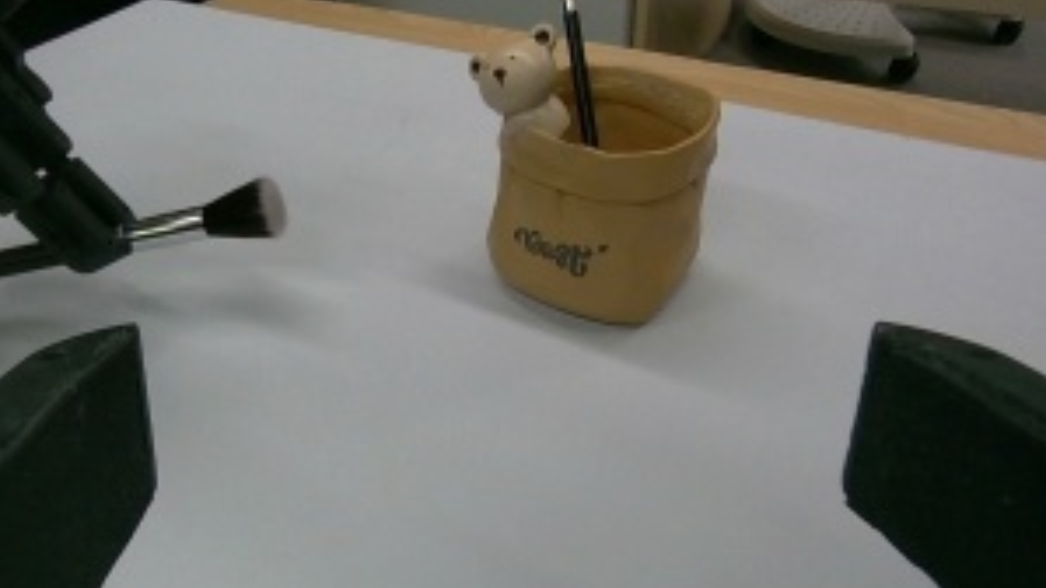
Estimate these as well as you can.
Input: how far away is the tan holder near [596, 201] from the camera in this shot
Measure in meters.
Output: It's roughly 0.261 meters from the lens.
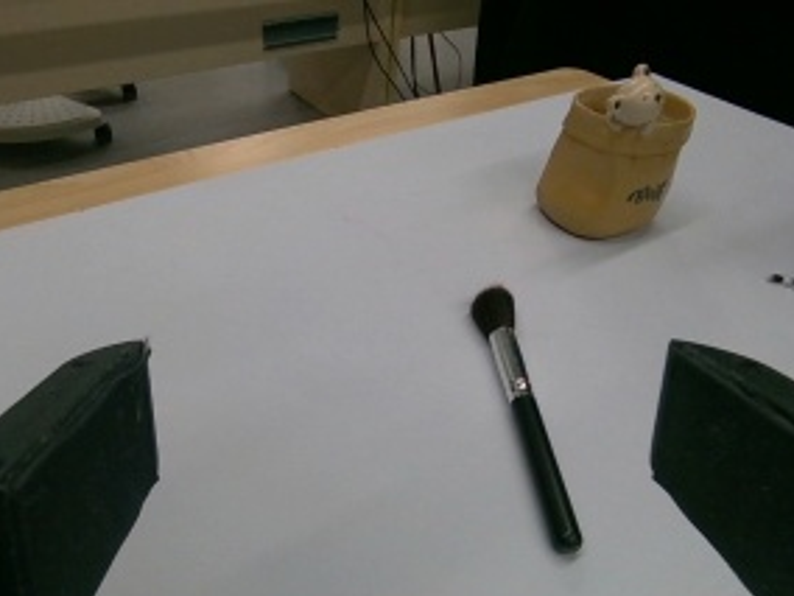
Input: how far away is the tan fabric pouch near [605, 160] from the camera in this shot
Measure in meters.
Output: It's roughly 0.368 meters from the lens.
